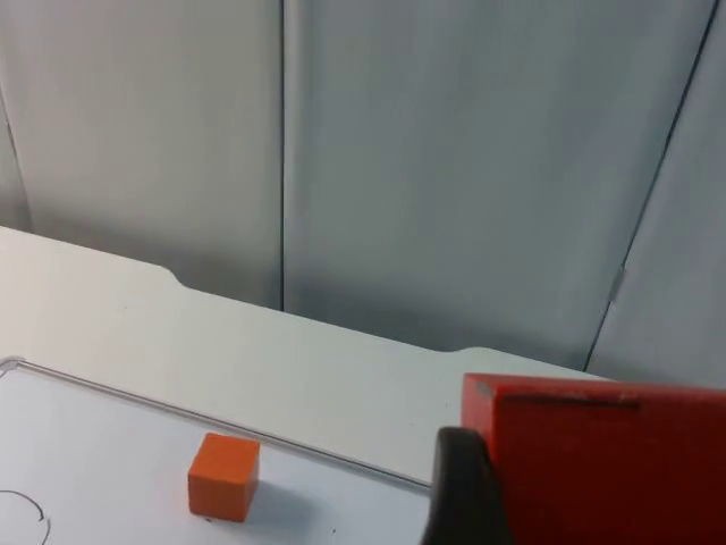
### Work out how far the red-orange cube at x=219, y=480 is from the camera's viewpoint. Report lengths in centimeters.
56.8 centimeters.

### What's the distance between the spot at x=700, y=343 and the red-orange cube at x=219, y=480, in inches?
21.3 inches.

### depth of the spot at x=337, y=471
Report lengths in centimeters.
65.2 centimeters.

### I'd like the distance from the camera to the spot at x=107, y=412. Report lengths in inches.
27.2 inches.

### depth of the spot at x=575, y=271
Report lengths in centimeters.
77.2 centimeters.

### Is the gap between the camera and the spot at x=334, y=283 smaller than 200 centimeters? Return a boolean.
True

